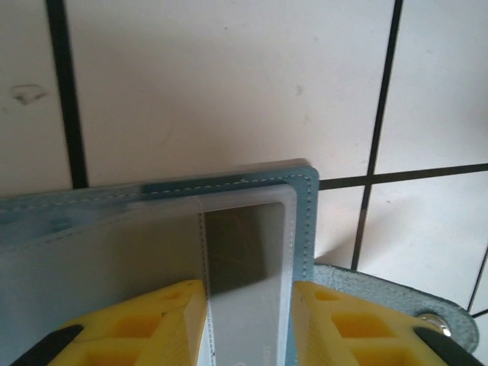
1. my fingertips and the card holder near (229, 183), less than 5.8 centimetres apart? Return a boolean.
true
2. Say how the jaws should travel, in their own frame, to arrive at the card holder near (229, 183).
0.6 centimetres left; 3.1 centimetres up; 1.5 centimetres forward
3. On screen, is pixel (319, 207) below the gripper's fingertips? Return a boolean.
false
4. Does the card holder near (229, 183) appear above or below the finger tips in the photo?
above
